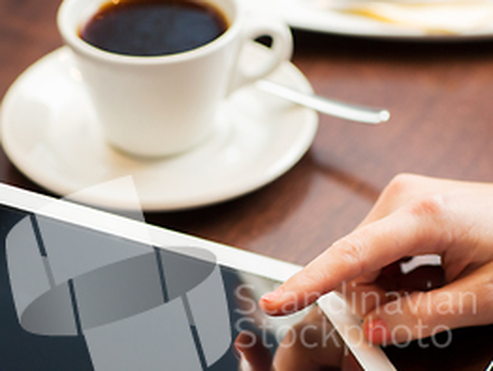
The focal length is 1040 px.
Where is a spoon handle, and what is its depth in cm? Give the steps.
Pixel: (326, 104)
Endpoints: (254, 83), (388, 119)
Apparent size = sqrt((388 - 254)^2 + (119 - 83)^2) = 139 px
Actual size ≈ 6.7 cm
Distance from the camera = focal length * actual size / apparent size = 1040 * 6.7 / 139 = 50.1 cm
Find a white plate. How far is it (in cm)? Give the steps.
Pixel: (162, 185)
Endpoints: (0, 132), (305, 147)
Apparent size = sqrt((305 - 0)^2 + (147 - 132)^2) = 305 px
Actual size ≈ 14.2 cm
Distance from the camera = focal length * actual size / apparent size = 1040 * 14.2 / 305 = 48.4 cm
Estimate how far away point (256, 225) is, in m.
0.460
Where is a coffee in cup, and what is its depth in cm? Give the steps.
Pixel: (153, 25)
Endpoints: (79, 31), (226, 21)
Apparent size = sqrt((226 - 79)^2 + (31 - 21)^2) = 147 px
Actual size ≈ 6.7 cm
Distance from the camera = focal length * actual size / apparent size = 1040 * 6.7 / 147 = 47.4 cm
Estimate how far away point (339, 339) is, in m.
0.395
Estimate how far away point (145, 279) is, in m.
0.395
